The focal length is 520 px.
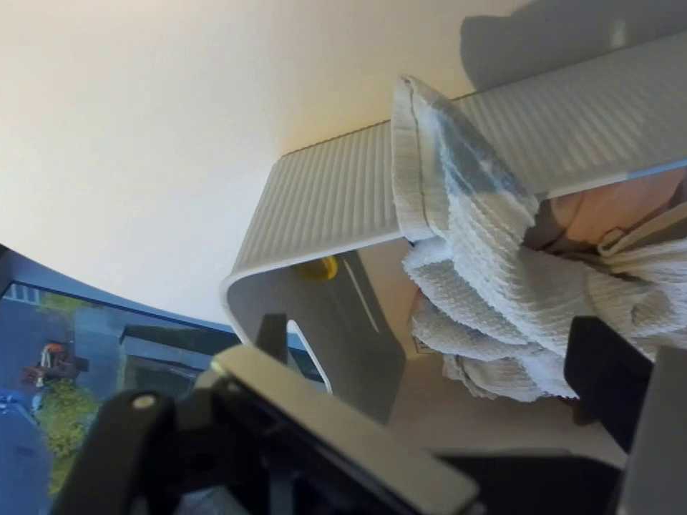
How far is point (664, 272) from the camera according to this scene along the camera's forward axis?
0.913ft

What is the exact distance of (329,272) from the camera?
42.1 centimetres

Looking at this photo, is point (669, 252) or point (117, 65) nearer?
point (669, 252)

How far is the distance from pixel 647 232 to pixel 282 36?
25.2 cm

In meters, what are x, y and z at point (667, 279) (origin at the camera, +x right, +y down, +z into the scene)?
(0.169, 0.011, 0.280)

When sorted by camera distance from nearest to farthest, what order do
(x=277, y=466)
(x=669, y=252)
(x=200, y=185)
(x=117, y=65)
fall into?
(x=277, y=466) < (x=669, y=252) < (x=117, y=65) < (x=200, y=185)

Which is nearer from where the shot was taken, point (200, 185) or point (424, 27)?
point (424, 27)

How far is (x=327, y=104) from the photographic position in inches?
15.04

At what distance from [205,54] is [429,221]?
0.214m

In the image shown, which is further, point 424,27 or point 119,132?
point 119,132

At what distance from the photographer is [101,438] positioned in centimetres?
9.1

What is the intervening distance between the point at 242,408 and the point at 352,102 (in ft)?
1.028

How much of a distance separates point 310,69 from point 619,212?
217 mm

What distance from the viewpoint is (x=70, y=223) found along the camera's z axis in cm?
46.0

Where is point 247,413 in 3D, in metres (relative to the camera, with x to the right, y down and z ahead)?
(-0.019, 0.031, 0.102)

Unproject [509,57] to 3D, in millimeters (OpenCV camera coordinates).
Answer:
(112, -135, 358)

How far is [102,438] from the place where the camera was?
0.299 feet

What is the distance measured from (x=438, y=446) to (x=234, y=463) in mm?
401

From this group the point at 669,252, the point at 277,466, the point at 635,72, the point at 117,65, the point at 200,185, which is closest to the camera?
the point at 277,466

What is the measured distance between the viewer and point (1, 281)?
168.0cm

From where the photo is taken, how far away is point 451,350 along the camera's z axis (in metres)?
0.365

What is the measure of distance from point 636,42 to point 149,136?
1.145ft

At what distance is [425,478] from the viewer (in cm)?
7.7
